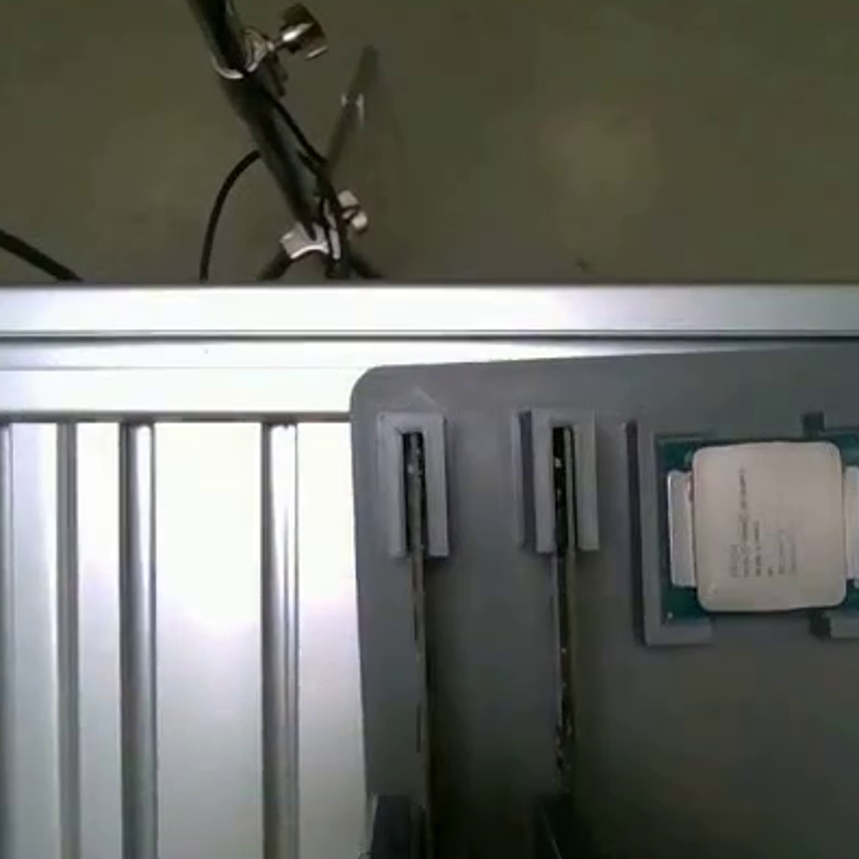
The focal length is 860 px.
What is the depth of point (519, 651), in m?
0.226
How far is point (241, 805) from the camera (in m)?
0.239
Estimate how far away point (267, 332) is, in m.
0.237
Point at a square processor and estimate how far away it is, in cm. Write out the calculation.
Pixel: (766, 519)
Edges: (764, 441), (769, 610)
Size in pixels = sqrt((769 - 764)**2 + (610 - 441)**2) = 169 px
Actual size ~ 4.2 cm
Distance from the camera = focal length * actual size / size in pixels = 860 * 4.2 / 169 = 21.4 cm
